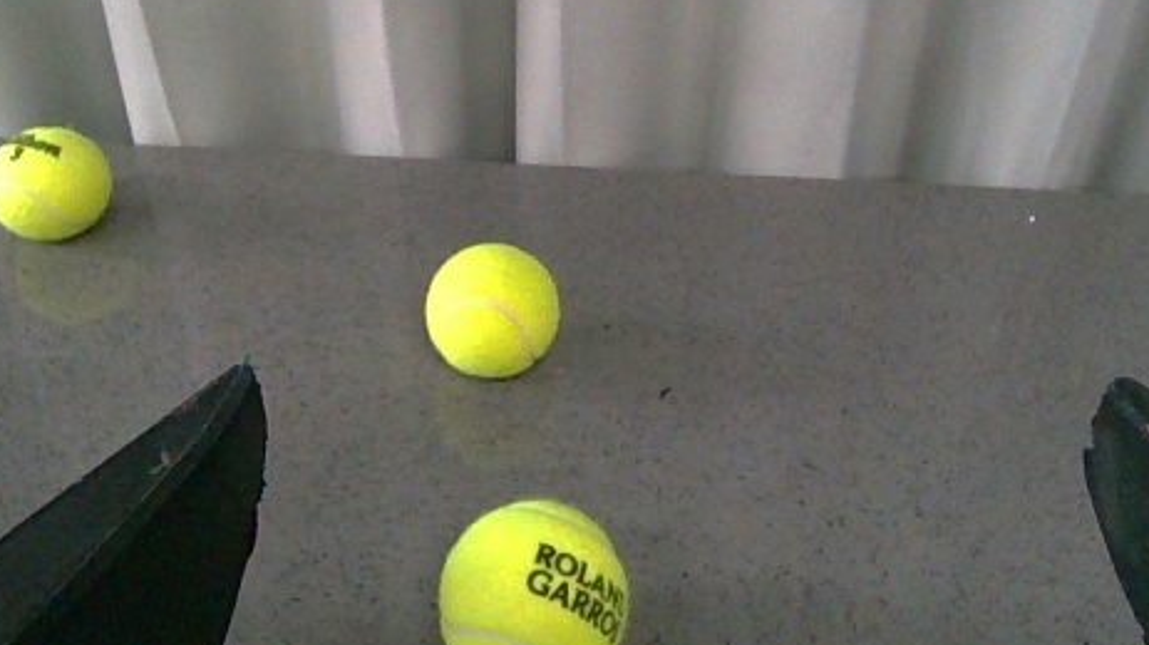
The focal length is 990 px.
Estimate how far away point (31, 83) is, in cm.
72.6
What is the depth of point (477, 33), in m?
0.696
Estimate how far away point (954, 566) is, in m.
0.420
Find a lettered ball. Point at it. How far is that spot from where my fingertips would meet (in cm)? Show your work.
Where the fingertips would meet: pixel (657, 400), depth ≈ 10.0 cm
Lettered ball: pixel (532, 599), depth ≈ 33.0 cm
Ahead = object depth - fingertip depth = 33.0 - 10.0 = 23.0 cm
Right of the fingertips ≈ -2.4 cm
Down from the fingertips ≈ 11.9 cm
Distance = √(ahead² + right² + down²) = √(23.0² + (-2.4)² + 11.9²) = 26.0 cm
